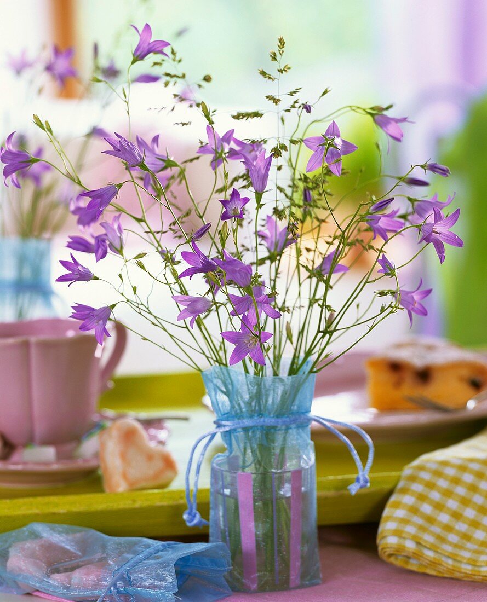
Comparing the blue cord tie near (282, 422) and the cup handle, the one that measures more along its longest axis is the blue cord tie.
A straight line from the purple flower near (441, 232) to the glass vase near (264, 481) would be 7 inches long.
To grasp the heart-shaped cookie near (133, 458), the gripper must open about 2 inches.
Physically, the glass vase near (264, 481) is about 5 inches in length.
